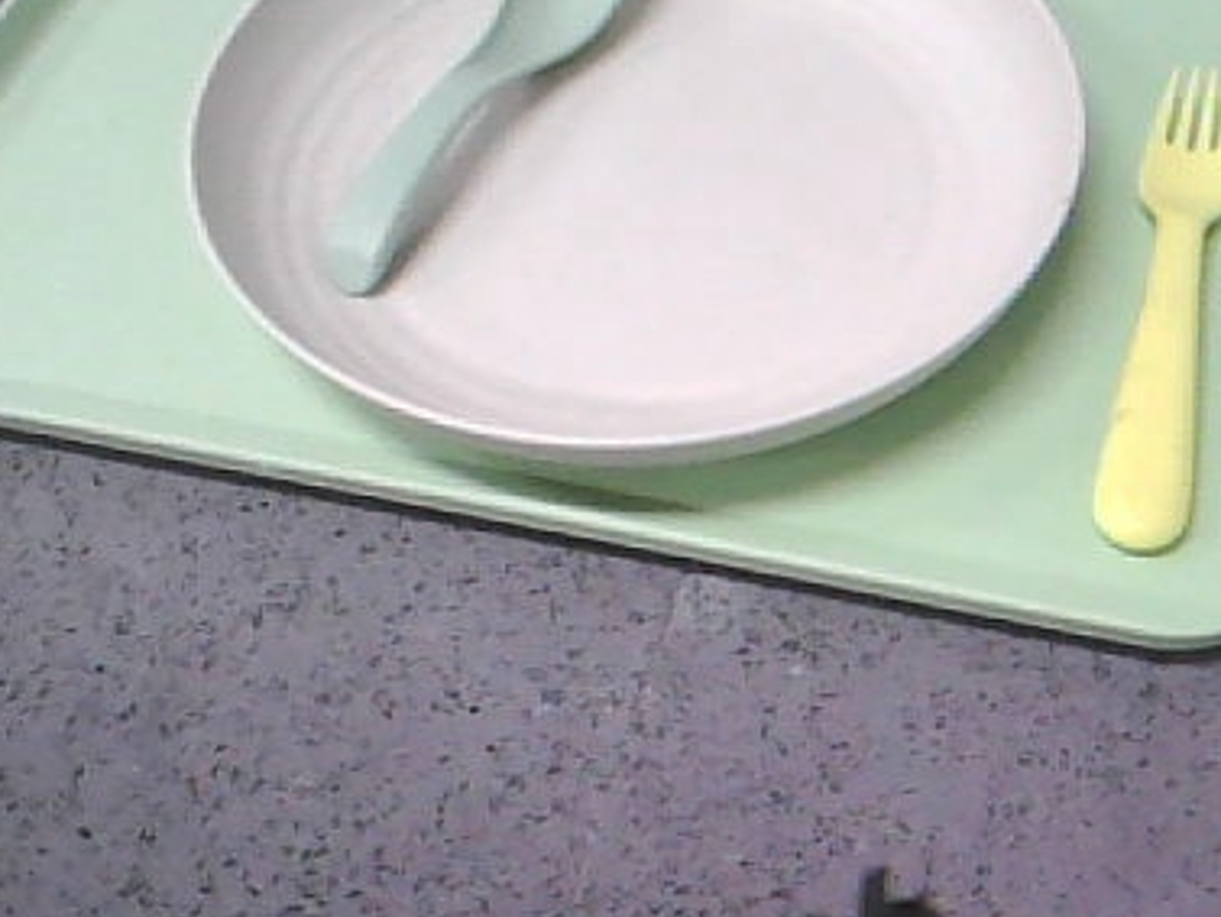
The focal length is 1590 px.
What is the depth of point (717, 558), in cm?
35.6
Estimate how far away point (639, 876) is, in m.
0.324
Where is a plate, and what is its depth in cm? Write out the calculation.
Location: (736, 228)
Endpoints: (189, 163), (1080, 163)
Size in pixels = 1080 − 189 = 891 px
True size ≈ 21.7 cm
Distance = focal length × true size / size in pixels = 1590 × 21.7 / 891 = 38.7 cm
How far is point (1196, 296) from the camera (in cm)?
39.6
